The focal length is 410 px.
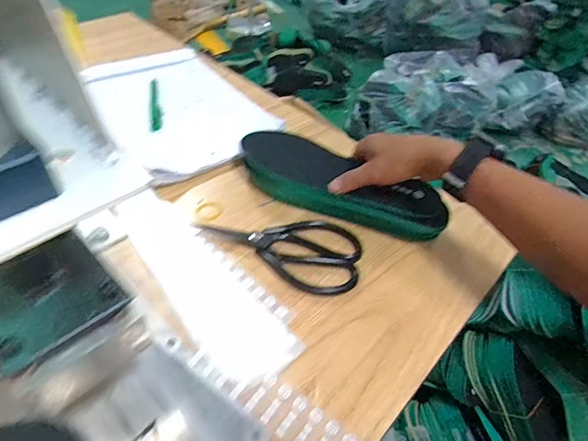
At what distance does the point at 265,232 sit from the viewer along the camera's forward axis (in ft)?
1.558

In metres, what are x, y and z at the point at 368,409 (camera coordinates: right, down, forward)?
(0.064, 0.161, 0.349)

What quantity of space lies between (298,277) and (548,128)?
7.022 feet

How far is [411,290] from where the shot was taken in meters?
0.439

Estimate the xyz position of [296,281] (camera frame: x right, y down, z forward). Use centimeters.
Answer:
(0.3, 6.4, 43.2)

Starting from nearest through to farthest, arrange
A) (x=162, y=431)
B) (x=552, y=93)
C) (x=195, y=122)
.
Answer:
(x=162, y=431) → (x=195, y=122) → (x=552, y=93)

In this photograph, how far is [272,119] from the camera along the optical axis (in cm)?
59.9

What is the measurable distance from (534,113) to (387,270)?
204.4 centimetres

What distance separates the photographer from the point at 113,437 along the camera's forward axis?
318 millimetres

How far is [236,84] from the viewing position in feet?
2.322

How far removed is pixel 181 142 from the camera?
0.583 metres

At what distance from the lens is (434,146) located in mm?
400

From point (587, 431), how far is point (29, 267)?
0.946m

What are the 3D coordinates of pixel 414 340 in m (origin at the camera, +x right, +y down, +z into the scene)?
(0.116, 0.116, 0.393)

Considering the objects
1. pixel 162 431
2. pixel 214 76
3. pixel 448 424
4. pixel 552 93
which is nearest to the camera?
pixel 162 431

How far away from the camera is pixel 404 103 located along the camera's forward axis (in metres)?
1.790

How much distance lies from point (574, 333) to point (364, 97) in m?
1.409

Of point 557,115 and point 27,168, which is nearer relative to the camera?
point 27,168

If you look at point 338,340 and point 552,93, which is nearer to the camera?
point 338,340

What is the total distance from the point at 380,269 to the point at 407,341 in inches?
3.55

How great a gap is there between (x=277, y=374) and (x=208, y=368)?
0.197ft

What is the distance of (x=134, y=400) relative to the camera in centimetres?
34.2

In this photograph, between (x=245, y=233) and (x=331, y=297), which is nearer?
(x=331, y=297)
